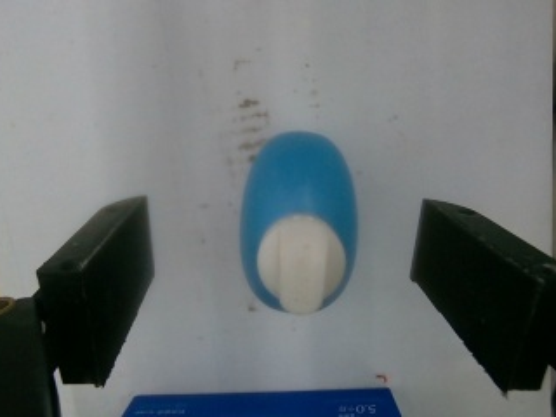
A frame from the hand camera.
The bottle at [299, 218] appears at a camera distance of 14 centimeters.
Point [403, 273] lies at roughly 34 centimeters from the camera.
Straight-line distance, the bottle at [299, 218] to point [23, 162]: 30 centimeters.
The segment joining point [152, 112] and point [351, 122] has a length of 17 centimeters.
